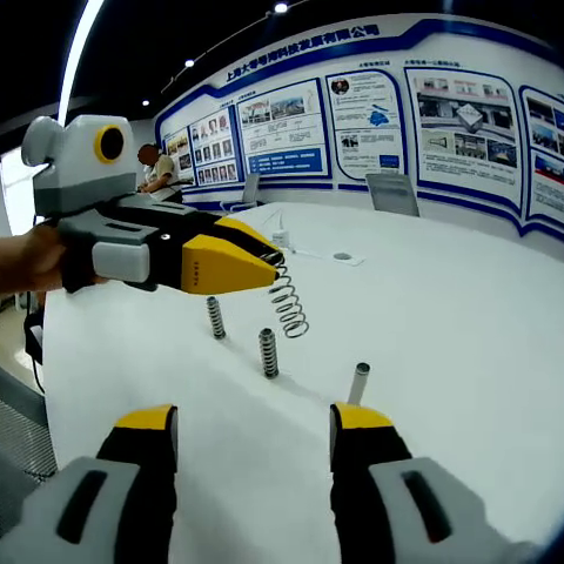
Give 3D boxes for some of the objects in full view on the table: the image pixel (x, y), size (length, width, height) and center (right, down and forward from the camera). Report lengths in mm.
1. metal cylinder: [267, 337]; [13, 12, 56]; [-11, 75, 239] mm

